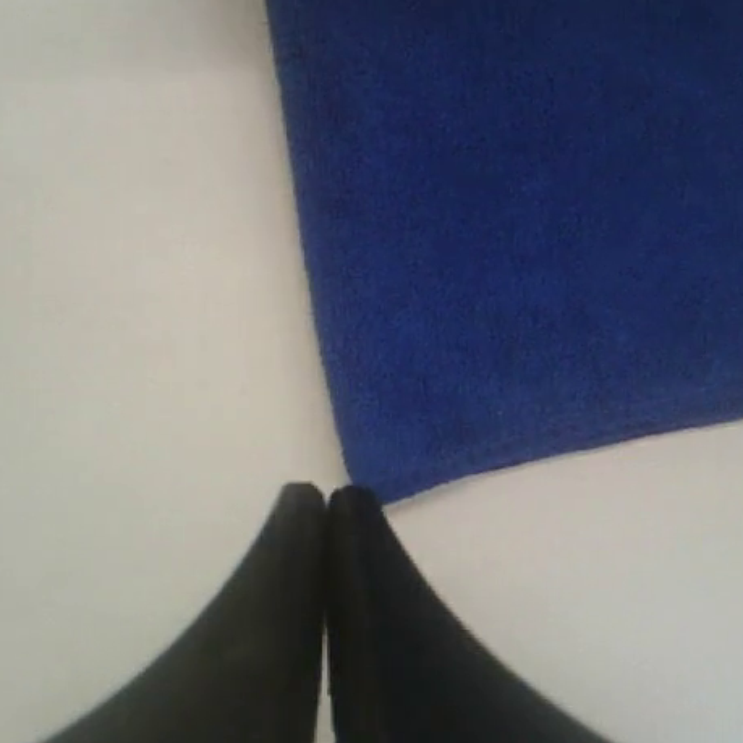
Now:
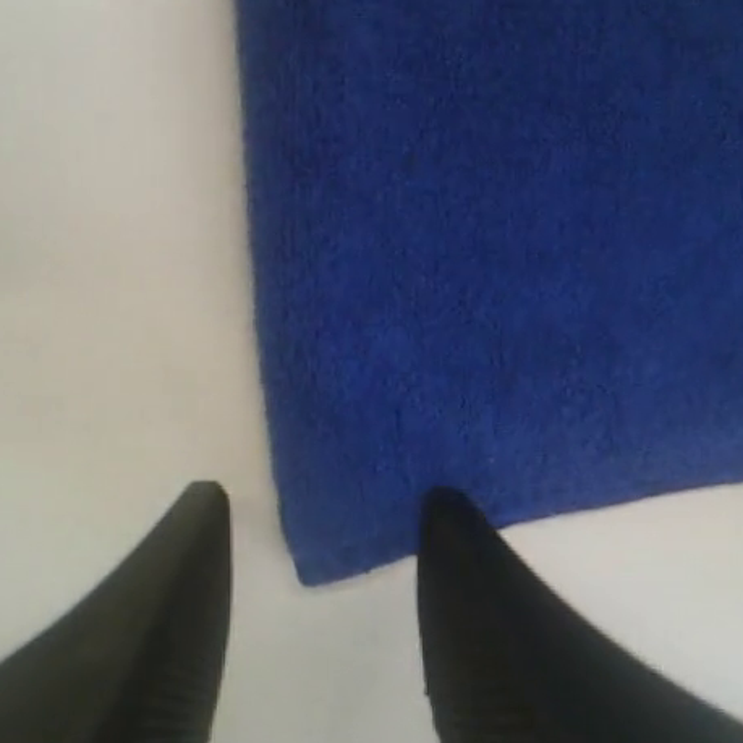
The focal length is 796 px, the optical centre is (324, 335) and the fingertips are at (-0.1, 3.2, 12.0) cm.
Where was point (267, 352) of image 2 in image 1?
[323, 341]
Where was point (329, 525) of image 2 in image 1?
[379, 463]
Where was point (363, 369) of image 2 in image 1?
[394, 350]
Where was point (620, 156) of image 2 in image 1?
[578, 179]
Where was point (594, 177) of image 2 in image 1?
[559, 196]
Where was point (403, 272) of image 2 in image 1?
[417, 278]
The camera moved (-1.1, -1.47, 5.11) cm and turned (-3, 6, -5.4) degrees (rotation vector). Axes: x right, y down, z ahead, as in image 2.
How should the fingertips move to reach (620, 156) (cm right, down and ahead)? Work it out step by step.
Match in image 1: (578, 179)
Lens distortion: small
Corrected for the turn = (578, 179) rotated by (3, -6, 5.4) degrees = (506, 161)
Disparity in x = 506 - 620 = -114 px
Pixels from centre = 506 - 324 = 182 px
Depth = (focal length · move right - pixels from centre · move ahead) / disparity = (796 · (-1.1) - 182 · 5.11) / (-114) = (-875.6 - 930.02) / (-114) = -1805.62 / (-114) = 15.8 cm
Right of the camera = (x - centre x) · depth / focal length = (620 - 324) · 15.8 / 796 = 5.9 cm
Down from the camera = (y - centre y) · depth / focal length = (156 - 335) · 15.8 / 796 = -3.6 cm
From the fingertips = (right, down, depth) - fingertips = (5.9, -3.6, 15.8) - (-0.1, 3.2, 12.0) = (6.0, -6.8, 3.8) cm
Is that point where the fingertips would close? no
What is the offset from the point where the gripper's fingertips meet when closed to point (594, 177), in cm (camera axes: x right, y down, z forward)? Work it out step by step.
Match in image 1: (559, 196)
Lens distortion: small
Corrected for the turn = (559, 196) rotated by (3, -6, 5.4) degrees = (486, 175)
Disparity in x = 486 - 594 = -108 px
Pixels from centre = 486 - 324 = 162 px
Depth = (focal length · move right - pixels from centre · move ahead) / disparity = (796 · (-1.1) - 162 · 5.11) / (-108) = (-875.6 - 827.82) / (-108) = -1703.42 / (-108) = 15.8 cm
Right of the camera = (x - centre x) · depth / focal length = (594 - 324) · 15.8 / 796 = 5.4 cm
Down from the camera = (y - centre y) · depth / focal length = (177 - 335) · 15.8 / 796 = -3.1 cm
From the fingertips = (right, down, depth) - fingertips = (5.4, -3.1, 15.8) - (-0.1, 3.2, 12.0) = (5.5, -6.3, 3.8) cm
Is that point where the fingertips would close? no
